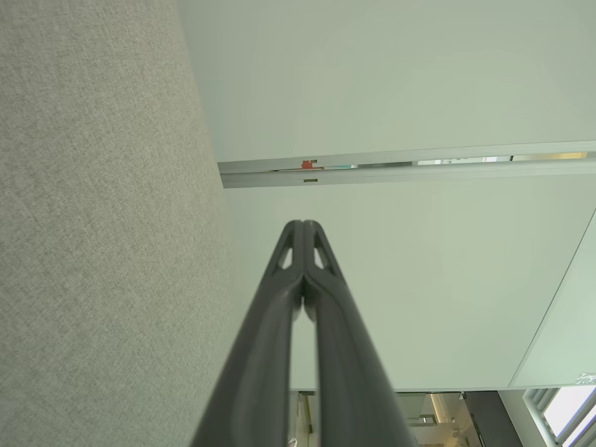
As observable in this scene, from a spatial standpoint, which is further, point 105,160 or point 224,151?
point 224,151

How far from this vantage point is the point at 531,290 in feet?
2.979

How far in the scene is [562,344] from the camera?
3.301ft

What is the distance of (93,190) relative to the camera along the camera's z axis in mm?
184

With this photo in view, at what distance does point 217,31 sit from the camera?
1.952 ft

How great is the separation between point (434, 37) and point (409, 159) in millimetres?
259

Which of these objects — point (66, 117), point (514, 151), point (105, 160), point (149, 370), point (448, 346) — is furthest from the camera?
point (448, 346)

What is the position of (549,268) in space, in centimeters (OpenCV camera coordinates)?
(71.8, 12.9, 86.2)

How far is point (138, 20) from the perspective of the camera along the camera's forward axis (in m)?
0.235

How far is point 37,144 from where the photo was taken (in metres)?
0.147

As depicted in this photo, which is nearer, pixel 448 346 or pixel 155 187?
pixel 155 187

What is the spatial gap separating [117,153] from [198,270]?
0.158 metres

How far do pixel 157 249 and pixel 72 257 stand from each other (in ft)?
0.273

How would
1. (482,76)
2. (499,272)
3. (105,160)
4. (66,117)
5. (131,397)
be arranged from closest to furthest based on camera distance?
(66,117), (105,160), (131,397), (482,76), (499,272)

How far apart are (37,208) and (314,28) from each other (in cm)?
60.6

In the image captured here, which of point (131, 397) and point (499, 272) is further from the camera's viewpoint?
point (499, 272)

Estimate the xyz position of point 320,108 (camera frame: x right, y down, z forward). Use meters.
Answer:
(0.049, -0.257, 0.670)

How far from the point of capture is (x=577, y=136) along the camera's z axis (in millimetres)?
675

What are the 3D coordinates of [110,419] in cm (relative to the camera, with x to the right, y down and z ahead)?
(-12.3, 12.9, 19.5)

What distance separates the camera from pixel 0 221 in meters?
0.130

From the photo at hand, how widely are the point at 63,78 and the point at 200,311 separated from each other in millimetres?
243

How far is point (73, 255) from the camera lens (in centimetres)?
16.8

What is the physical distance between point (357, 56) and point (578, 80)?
47.0cm
